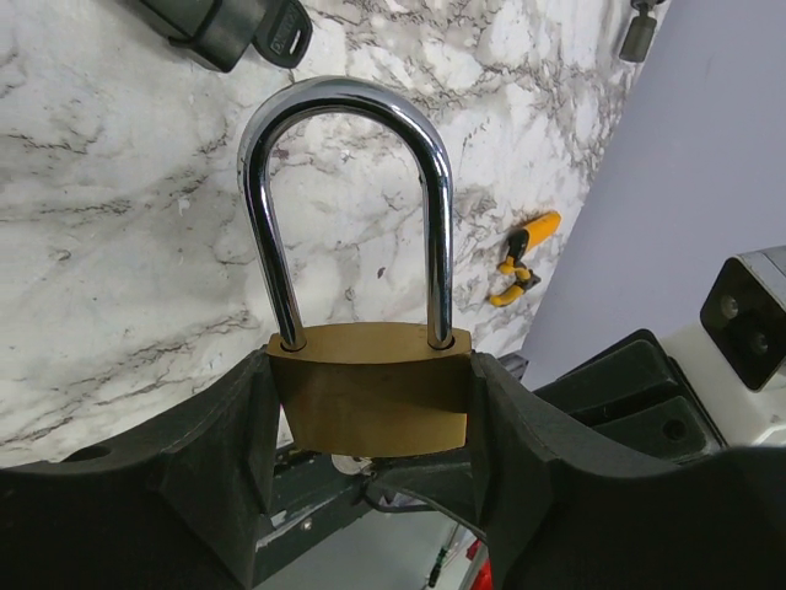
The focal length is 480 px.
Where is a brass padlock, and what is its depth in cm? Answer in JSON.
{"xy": [366, 390], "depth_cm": 12.7}
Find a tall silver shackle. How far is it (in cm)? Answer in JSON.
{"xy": [312, 97], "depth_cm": 9.4}
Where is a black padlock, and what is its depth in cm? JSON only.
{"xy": [216, 30], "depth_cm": 16.4}
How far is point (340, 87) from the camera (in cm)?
9.4
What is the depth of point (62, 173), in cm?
17.1
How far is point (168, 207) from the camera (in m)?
0.21
